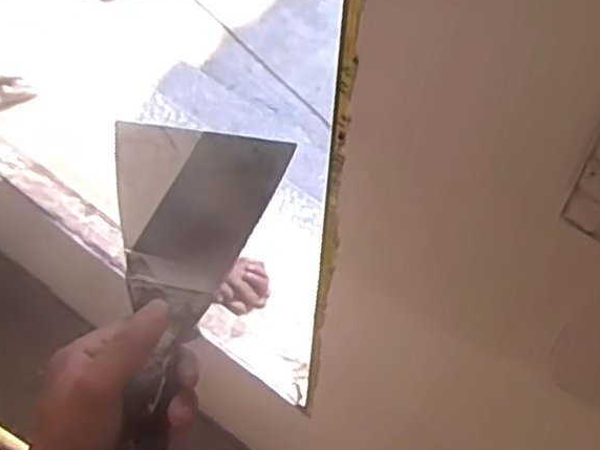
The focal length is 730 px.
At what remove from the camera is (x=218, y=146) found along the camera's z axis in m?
0.466

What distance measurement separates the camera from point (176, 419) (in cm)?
44.2

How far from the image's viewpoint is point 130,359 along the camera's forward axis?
416mm

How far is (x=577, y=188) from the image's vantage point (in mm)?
487

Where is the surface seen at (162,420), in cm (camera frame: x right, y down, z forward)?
(-8.5, 12.0, 44.0)

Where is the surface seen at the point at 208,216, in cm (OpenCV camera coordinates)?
(-5.8, -0.4, 46.3)

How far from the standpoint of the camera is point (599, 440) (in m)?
1.623

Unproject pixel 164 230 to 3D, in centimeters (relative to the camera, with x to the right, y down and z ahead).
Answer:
(-8.7, 0.5, 47.2)

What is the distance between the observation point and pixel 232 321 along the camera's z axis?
1.746m

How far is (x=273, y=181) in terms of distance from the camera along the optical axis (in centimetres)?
45.2

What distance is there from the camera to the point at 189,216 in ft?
1.536

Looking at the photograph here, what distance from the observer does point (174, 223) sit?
0.471 meters
